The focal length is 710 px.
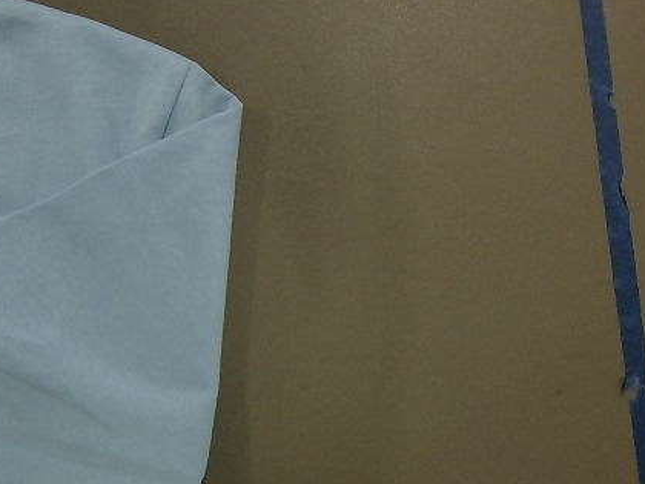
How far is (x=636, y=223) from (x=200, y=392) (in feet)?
0.647

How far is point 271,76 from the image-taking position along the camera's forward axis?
311mm

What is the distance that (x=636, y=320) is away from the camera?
30.3 centimetres

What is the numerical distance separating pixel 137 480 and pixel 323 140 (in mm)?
162

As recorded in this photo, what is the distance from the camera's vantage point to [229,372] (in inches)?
11.78

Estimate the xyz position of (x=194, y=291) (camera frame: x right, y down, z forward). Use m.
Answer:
(-0.054, 0.021, 0.295)

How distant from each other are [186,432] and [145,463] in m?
0.021

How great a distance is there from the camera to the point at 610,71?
0.312 meters

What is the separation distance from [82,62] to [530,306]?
0.219 m

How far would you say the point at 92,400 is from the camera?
291 millimetres

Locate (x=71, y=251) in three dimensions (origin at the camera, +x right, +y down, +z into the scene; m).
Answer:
(-0.106, 0.004, 0.297)

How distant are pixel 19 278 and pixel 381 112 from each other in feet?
0.559

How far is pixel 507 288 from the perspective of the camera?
0.303m

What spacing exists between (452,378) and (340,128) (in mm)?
117

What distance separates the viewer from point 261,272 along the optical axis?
303 millimetres

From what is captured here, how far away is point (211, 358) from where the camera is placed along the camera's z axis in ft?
0.963

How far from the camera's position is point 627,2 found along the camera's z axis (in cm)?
31.5

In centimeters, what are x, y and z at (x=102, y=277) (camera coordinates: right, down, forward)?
(-9.3, 1.5, 29.6)
